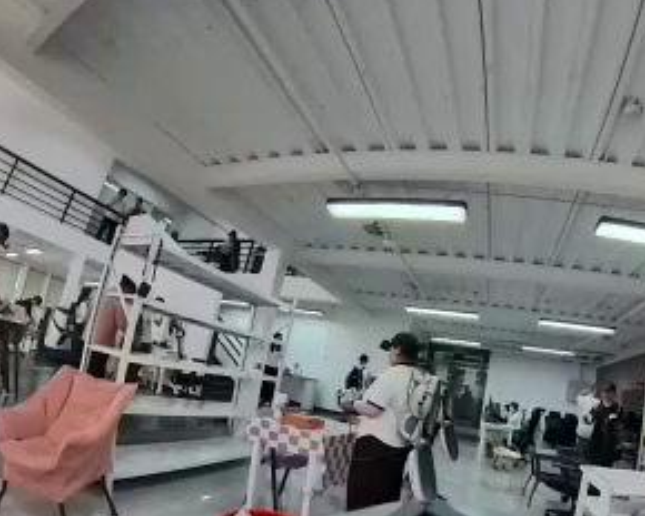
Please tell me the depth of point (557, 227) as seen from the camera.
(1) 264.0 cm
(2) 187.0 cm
1
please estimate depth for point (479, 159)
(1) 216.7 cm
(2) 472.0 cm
1
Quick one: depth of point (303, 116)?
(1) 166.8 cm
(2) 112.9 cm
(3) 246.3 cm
3
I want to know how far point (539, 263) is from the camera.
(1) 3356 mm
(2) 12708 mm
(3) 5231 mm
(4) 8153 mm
1
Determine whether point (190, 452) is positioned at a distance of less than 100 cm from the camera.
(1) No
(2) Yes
1
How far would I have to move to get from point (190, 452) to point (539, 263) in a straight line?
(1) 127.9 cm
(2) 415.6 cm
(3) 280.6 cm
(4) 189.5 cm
2
